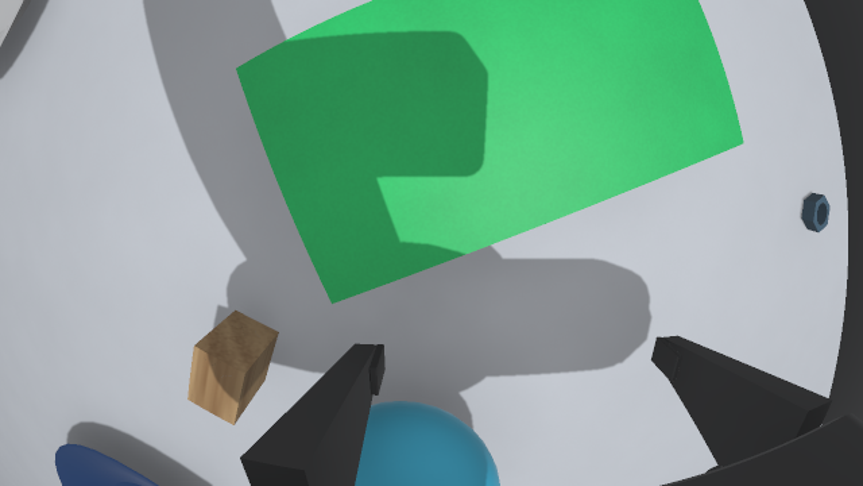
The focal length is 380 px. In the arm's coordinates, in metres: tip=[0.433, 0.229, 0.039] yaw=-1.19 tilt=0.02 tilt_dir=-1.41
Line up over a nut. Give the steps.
Nut: at (811, 212)
Going straight down, the gripper lands at: (521, 338)
Error right in the picture ≈ 0.146 m
Error up in the picture ≈ 0.052 m
Picture right, in the arm's axes = (cos(yaw), sin(yaw)) = (cos(-1.19), sin(-1.19)) = (0.372, -0.928)
Picture up, in the arm's axes = (-sin(yaw), cos(yaw)) = (0.928, 0.372)
Move = error right × picture right + error up × picture up = 0.146 × (0.372, -0.928) + 0.052 × (0.928, 0.372) = (0.103, -0.116) m
New position = tip + move = (0.433, 0.229) + (0.103, -0.116) = (0.536, 0.113) m
Length of the move = √(0.103² + (-0.116)²) = 0.155 m
Lined up to begin with (within 0.02 m)? 0.155 ≥ 0.02, so no
